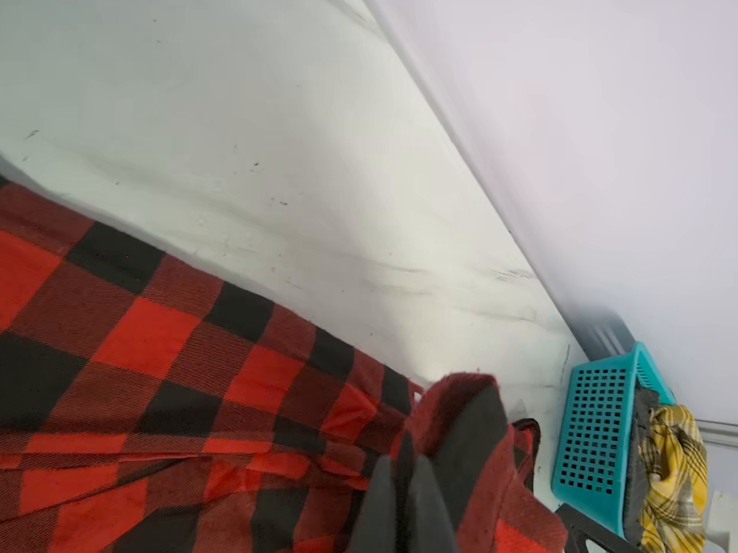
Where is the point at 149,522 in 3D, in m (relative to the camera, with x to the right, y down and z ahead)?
(-0.127, 0.135, 0.252)

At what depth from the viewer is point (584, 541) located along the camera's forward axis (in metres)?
0.296

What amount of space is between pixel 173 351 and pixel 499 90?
398 millimetres

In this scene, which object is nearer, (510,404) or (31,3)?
(31,3)

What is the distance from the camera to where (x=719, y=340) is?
541 millimetres

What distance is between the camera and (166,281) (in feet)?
0.850

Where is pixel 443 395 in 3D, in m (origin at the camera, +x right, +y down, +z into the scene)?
(0.020, 0.028, 0.101)

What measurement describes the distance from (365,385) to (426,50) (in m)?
0.349

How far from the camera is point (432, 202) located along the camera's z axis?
1.457ft

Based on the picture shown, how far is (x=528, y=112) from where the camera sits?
42.8 cm

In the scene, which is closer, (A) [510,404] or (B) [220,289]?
(B) [220,289]

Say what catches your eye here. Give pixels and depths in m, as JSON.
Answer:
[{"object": "red-and-black shirt", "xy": [126, 398], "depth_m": 0.247}, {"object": "teal basket", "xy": [598, 428], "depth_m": 0.538}]

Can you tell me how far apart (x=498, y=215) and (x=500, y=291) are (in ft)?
0.325

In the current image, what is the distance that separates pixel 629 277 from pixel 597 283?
4.9cm

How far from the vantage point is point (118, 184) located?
261 millimetres

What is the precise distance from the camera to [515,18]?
364 mm

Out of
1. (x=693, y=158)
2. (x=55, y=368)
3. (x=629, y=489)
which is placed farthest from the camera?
(x=629, y=489)

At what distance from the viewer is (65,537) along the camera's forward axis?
0.227 m
